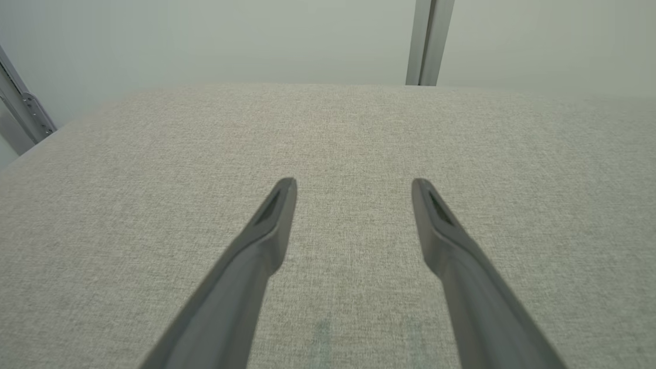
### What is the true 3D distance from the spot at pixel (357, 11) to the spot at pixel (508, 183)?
519 millimeters

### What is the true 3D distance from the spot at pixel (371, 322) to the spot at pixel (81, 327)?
160 millimeters

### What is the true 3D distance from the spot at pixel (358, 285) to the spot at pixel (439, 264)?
99 millimeters

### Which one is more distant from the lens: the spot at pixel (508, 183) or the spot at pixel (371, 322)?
The spot at pixel (508, 183)

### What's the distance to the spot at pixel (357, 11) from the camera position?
577 millimeters

